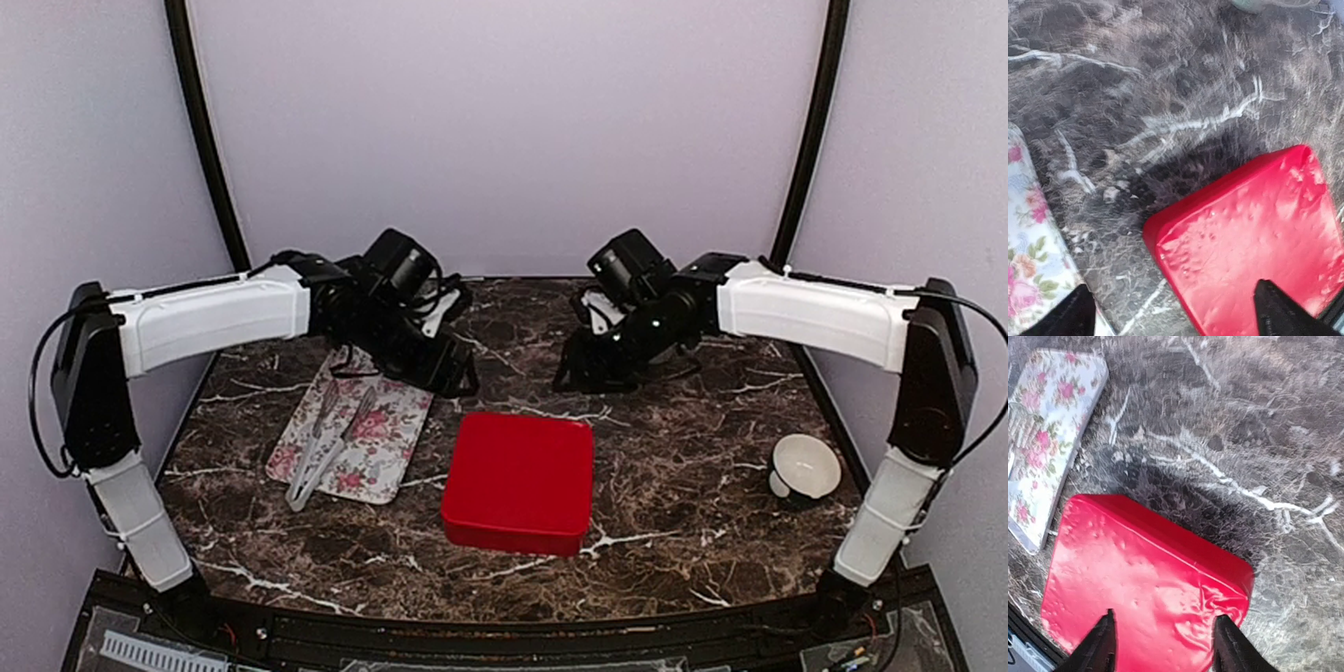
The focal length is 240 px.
Is the tray at (1051, 420) at a distance of less than 30 inches from the tips of the gripper fingers? True or false?
=> True
How deep is the red box at (1142, 581) relative to the fingertips, in the gripper's pointing direction? No need to be exact.
=> Close to 3 inches.
Horizontal alignment with the red box at (1142, 581) requires moving which way, left or right?
=> From what I can see, left.
